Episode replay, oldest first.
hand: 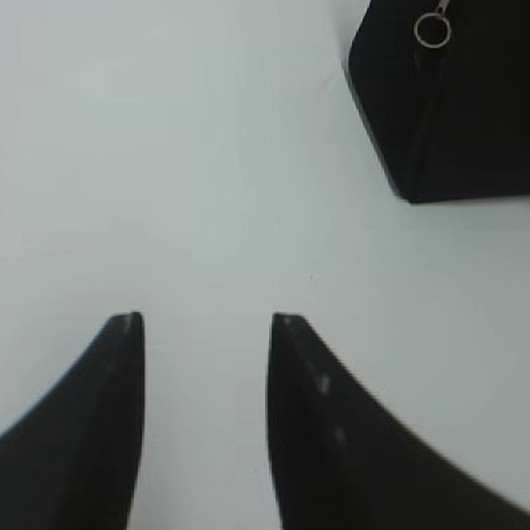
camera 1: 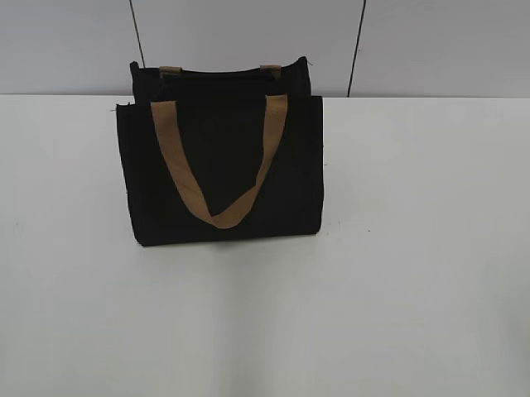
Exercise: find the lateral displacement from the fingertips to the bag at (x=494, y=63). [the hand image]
Estimate: 16.7 cm right.

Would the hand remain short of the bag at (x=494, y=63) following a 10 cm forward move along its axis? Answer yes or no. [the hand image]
yes

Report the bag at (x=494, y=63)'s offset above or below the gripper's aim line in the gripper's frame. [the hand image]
Target offset 0.6 cm up.

